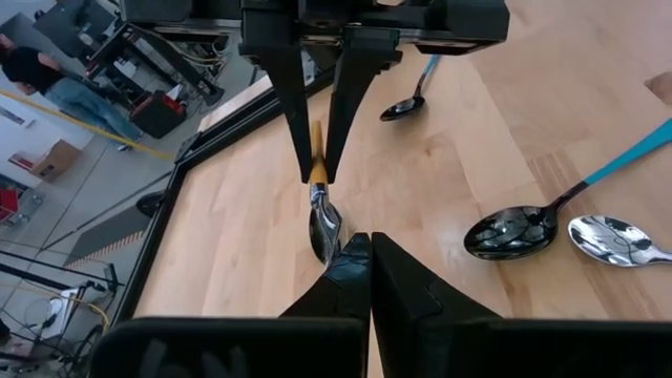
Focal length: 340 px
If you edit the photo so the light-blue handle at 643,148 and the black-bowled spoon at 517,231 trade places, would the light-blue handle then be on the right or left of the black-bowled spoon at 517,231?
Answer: Left
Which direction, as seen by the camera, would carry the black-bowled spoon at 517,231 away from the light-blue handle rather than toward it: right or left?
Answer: Left
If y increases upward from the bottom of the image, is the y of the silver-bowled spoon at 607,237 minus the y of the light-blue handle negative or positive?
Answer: Negative
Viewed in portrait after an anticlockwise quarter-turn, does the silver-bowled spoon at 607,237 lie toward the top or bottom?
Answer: Top
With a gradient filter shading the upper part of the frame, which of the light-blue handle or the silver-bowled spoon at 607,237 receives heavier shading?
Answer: The light-blue handle
